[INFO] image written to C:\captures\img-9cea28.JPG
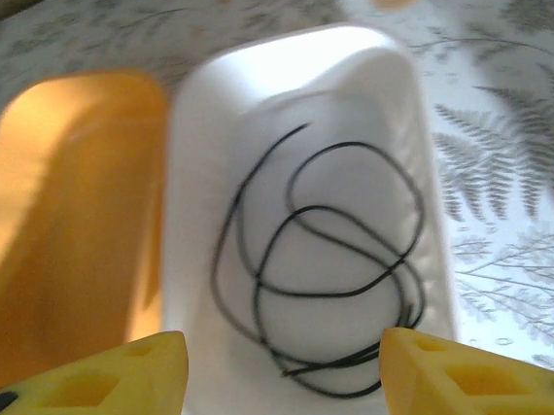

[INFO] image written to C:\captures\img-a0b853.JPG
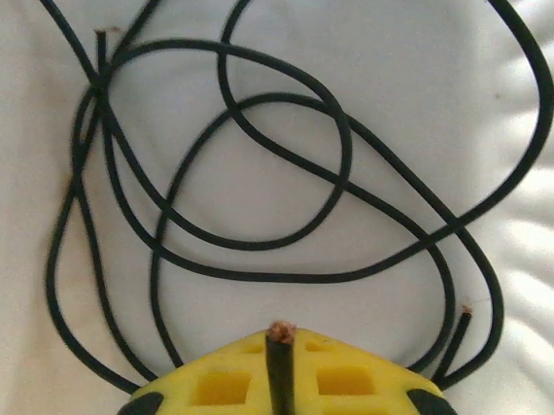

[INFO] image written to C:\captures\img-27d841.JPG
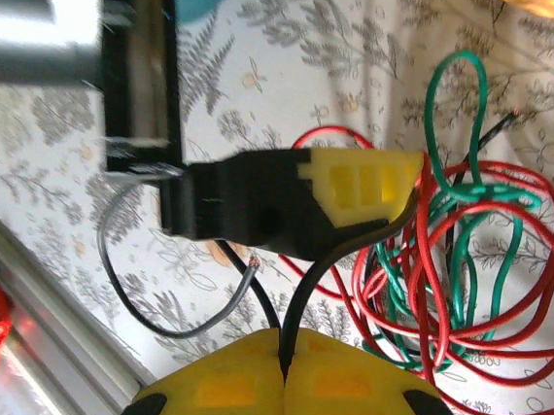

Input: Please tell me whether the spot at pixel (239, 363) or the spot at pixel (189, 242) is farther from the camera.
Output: The spot at pixel (189, 242) is further away.
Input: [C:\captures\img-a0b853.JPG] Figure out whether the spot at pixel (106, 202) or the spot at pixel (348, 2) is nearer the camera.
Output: That would be the spot at pixel (348, 2).
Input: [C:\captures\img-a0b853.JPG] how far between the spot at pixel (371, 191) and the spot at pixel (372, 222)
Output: Roughly 10 millimetres.
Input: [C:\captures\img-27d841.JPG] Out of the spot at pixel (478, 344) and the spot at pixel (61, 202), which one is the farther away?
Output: Looks like the spot at pixel (61, 202).
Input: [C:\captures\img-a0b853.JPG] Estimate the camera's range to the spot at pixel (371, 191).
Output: Roughly 119 millimetres.
